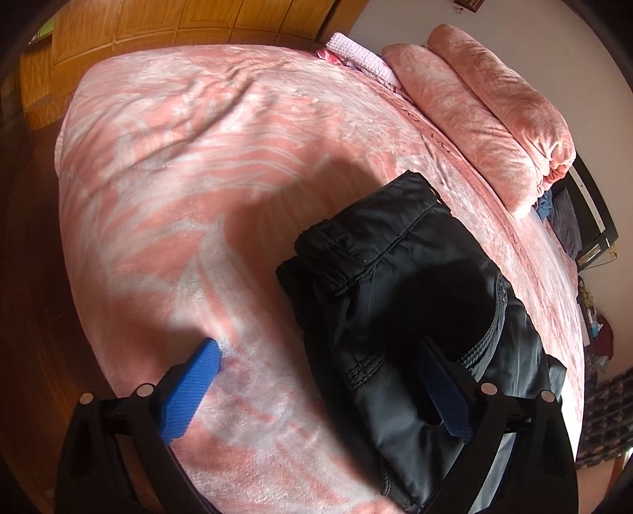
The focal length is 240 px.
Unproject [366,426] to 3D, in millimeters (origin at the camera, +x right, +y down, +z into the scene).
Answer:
(23, 70, 90)

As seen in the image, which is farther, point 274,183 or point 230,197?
point 274,183

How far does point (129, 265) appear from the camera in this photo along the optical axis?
0.339ft

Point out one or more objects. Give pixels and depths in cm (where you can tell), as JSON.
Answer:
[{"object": "pink bed blanket", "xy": [178, 157], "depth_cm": 14.7}, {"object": "small pink cloth", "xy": [356, 55]}, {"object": "rolled pink quilt", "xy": [474, 110], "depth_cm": 44.2}, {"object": "wooden wardrobe", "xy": [158, 19]}]

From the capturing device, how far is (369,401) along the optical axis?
9.1 cm

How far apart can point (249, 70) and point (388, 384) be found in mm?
426

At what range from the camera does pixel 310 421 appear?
0.105 meters

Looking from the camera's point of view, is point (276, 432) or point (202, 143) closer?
point (276, 432)

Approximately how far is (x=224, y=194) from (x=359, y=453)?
0.175 metres

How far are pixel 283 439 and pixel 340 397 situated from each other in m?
0.035

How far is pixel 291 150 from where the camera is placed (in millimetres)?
201

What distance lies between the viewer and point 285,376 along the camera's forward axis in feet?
0.370

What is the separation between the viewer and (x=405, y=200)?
15.8cm

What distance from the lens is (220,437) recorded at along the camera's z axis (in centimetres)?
8.5

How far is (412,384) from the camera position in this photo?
0.100m

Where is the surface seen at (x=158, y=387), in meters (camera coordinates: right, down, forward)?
(-0.055, 0.042, 0.065)

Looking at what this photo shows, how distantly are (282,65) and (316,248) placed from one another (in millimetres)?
444
